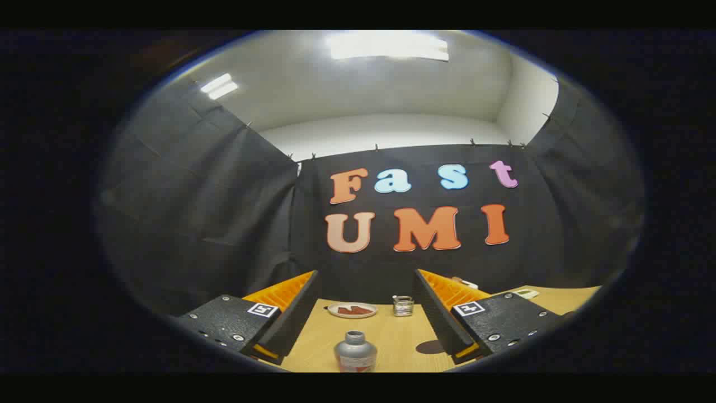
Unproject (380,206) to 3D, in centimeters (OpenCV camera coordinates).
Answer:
(10.9, -2.0, 111.9)

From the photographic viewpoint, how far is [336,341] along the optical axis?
42.2cm

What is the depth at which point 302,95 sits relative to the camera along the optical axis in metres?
1.700

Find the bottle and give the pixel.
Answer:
(355, 352)

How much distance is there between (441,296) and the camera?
97mm

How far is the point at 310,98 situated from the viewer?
1.767 m

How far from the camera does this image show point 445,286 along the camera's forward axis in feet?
0.348

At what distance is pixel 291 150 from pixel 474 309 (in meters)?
2.274

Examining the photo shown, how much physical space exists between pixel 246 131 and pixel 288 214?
2.417 feet

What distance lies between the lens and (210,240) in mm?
658

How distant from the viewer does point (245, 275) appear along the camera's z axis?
822 millimetres

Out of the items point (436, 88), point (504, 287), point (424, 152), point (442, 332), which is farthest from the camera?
point (436, 88)

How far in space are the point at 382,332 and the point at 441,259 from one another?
56.1 cm

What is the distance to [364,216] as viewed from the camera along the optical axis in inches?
44.43

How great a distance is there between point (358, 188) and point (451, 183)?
0.599m

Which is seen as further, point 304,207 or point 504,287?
point 304,207

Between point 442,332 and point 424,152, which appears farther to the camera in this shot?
point 424,152

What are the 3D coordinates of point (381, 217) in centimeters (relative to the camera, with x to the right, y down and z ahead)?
(11.3, 5.7, 109.1)
